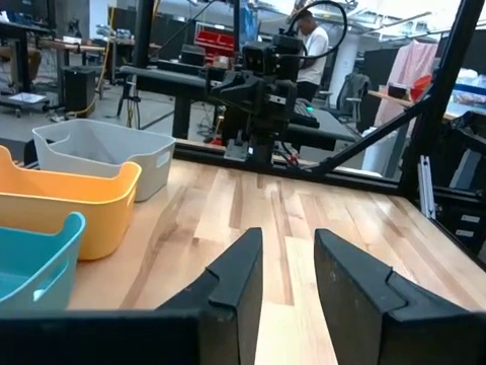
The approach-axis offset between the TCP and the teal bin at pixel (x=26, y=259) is 17.1 cm.
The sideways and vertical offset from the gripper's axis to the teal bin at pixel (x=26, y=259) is 23.4 cm to the left and 11.6 cm down.
